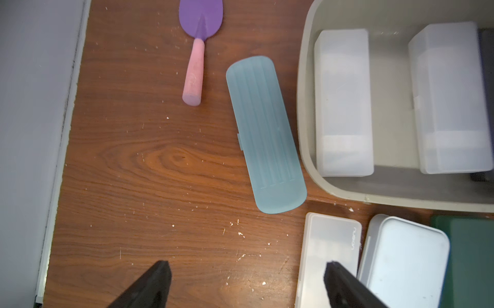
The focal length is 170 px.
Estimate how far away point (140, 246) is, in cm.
26.8
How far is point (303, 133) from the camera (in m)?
0.209
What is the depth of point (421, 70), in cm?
25.8
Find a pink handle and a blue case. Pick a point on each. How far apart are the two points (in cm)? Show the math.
Pink handle: pixel (193, 87), depth ≈ 25.0 cm
Blue case: pixel (266, 142), depth ≈ 25.7 cm
Offset across the image ≈ 13.1 cm
Depth offset = 25.7 - 25.0 = 0.7 cm
Straight-line distance = √(offset across the image² + depth offset²) = √(13.1² + 0.7²) = 13.1 cm
